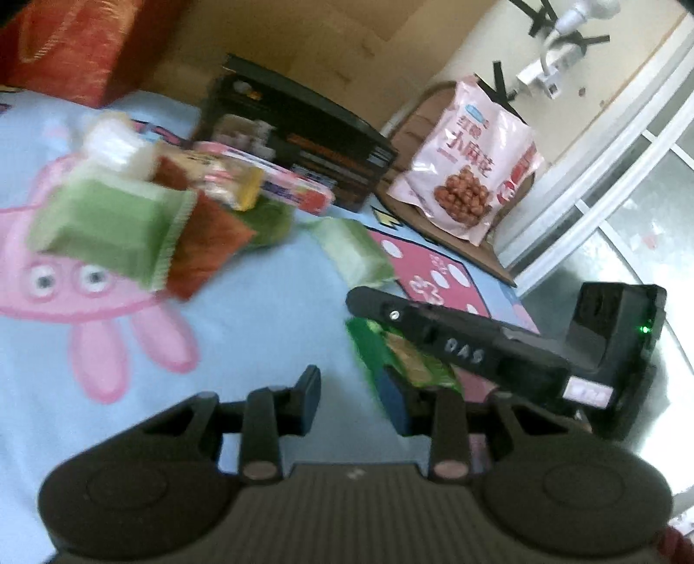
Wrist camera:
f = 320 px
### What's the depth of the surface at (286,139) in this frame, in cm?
Close to 25.5 cm.

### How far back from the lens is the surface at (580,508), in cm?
4.0 cm.

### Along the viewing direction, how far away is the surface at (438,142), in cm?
42.8 cm or so.

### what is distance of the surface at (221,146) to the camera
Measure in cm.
The camera is 22.9 cm from the surface at (221,146).

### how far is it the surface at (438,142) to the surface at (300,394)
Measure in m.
They're about 0.440 m apart.

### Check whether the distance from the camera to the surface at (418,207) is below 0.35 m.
No

